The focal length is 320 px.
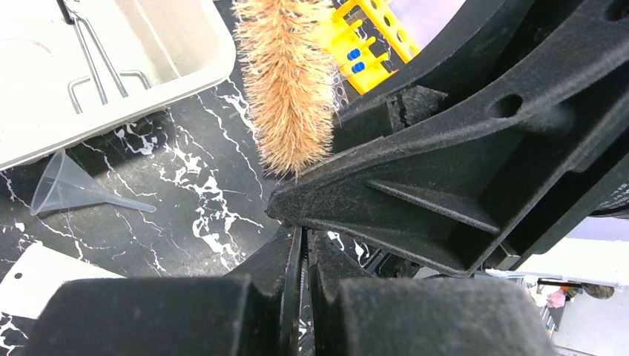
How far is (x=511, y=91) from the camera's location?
9.0cm

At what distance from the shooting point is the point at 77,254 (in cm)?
31.3

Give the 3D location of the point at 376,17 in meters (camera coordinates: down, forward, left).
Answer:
(-0.242, 0.470, -0.100)

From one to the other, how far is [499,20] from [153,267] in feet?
1.209

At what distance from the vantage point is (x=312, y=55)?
3.44 inches

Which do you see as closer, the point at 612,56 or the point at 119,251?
the point at 612,56

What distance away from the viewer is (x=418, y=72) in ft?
0.394

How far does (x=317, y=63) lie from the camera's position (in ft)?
0.291

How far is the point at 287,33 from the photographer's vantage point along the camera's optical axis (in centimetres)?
8.3

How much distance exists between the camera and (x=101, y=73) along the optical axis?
13.43 inches

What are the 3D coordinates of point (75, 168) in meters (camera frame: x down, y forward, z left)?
(-0.013, 0.321, 0.236)

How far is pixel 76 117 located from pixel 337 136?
0.602 feet

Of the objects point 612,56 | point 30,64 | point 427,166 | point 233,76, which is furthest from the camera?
point 233,76

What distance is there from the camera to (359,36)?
1.891 ft

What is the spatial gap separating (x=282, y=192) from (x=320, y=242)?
0.021 metres

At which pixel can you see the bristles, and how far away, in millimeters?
(285,89), 90 millimeters

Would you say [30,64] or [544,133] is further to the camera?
[30,64]
